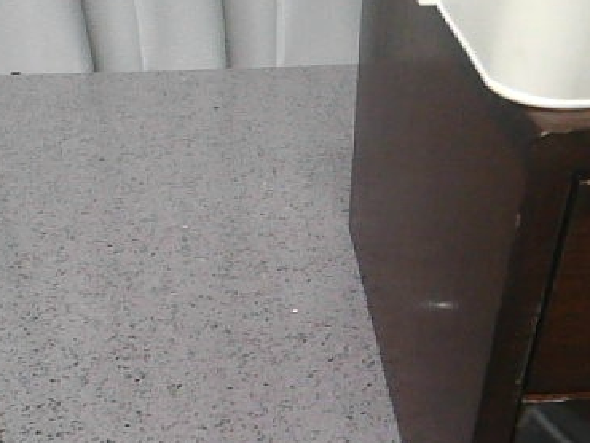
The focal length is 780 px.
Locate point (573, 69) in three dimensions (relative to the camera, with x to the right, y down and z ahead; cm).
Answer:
(6.7, -3.7, 19.4)

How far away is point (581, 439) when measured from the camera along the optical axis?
101 mm

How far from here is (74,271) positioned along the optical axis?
18.53 inches

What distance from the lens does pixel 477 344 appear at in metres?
0.243

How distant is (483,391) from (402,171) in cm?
12.0

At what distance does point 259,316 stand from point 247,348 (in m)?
0.025

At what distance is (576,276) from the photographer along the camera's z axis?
0.712 feet

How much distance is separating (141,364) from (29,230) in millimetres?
149

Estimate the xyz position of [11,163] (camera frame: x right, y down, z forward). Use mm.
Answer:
(-208, -43, 571)

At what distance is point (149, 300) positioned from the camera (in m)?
0.450

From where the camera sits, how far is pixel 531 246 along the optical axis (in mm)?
210

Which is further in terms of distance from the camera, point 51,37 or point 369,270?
point 51,37

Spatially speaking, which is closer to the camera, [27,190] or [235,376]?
[235,376]

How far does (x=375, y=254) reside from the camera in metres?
0.413

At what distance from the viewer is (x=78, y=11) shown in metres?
0.655

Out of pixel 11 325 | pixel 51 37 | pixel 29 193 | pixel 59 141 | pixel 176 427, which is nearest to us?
pixel 176 427

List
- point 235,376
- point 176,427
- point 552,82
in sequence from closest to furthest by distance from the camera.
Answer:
point 552,82
point 176,427
point 235,376

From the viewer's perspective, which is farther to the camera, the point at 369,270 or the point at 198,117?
the point at 198,117

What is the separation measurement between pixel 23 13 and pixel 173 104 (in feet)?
0.477

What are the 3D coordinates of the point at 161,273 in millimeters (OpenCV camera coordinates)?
(-80, 31, 470)

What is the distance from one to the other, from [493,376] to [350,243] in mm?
261

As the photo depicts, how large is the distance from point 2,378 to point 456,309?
0.826 feet

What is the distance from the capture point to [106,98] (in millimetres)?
654
